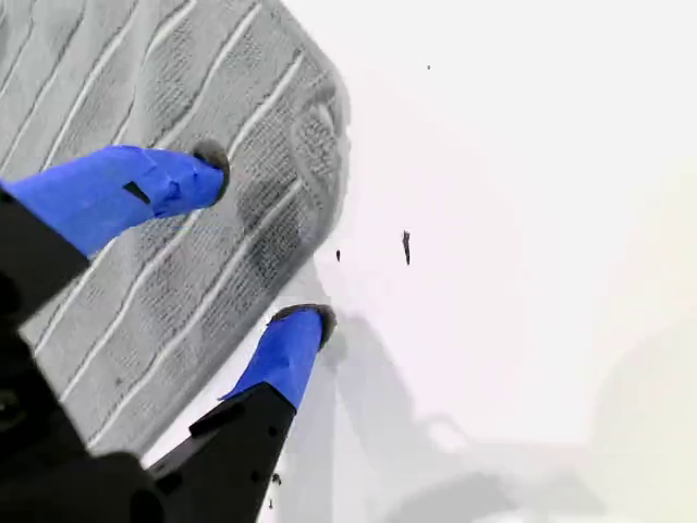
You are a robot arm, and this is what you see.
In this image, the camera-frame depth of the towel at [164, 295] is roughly 18.7 centimetres.
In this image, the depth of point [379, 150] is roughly 15.0 centimetres.
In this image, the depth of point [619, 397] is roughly 12.1 centimetres.
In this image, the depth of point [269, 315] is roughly 17.0 centimetres.
